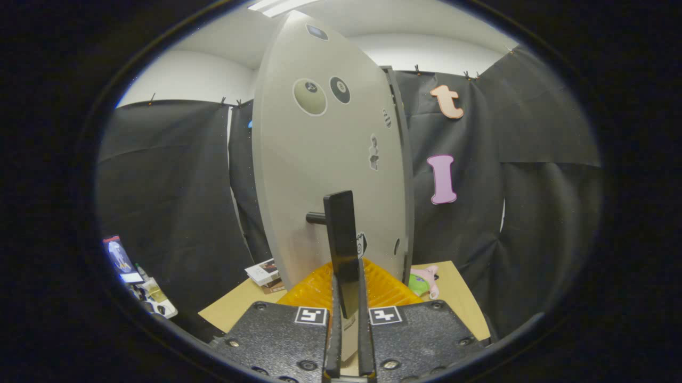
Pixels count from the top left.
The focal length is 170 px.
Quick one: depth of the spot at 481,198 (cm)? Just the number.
71.0
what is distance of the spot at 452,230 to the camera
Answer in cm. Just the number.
76.5
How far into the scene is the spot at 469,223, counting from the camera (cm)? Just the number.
73.9
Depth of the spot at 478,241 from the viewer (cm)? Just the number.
73.1
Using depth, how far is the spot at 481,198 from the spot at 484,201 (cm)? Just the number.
3.0
